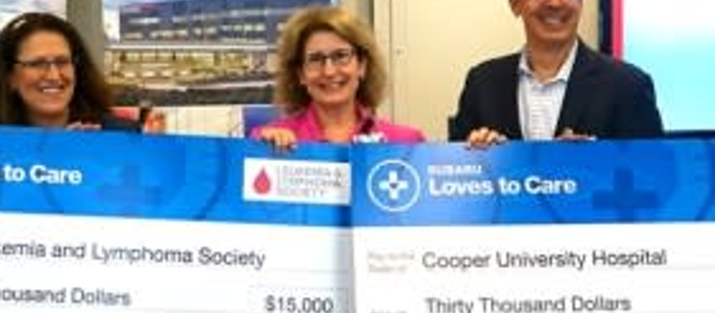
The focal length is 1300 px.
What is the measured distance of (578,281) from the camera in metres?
2.99

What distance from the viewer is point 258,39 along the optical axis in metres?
4.70

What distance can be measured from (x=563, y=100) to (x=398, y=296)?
0.71 metres

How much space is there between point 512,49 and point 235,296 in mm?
2575

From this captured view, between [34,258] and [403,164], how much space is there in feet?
2.80

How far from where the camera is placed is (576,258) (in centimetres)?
300

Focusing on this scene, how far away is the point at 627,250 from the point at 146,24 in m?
2.30

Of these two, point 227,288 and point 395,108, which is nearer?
point 227,288

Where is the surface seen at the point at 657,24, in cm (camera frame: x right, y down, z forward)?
(112, -49, 497)

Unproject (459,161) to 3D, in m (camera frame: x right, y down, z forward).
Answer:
(0.23, 0.01, 2.97)

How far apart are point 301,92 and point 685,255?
0.97 metres

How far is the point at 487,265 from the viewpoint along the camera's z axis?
297cm

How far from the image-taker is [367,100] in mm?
3143

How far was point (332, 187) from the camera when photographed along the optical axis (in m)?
2.92

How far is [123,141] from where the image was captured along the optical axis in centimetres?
290

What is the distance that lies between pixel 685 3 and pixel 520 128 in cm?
193

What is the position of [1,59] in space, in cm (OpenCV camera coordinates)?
(-85, -23, 305)

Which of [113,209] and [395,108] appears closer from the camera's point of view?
[113,209]

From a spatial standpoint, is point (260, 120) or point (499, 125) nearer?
point (499, 125)

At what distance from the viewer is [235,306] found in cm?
288

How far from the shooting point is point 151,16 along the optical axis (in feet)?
15.4
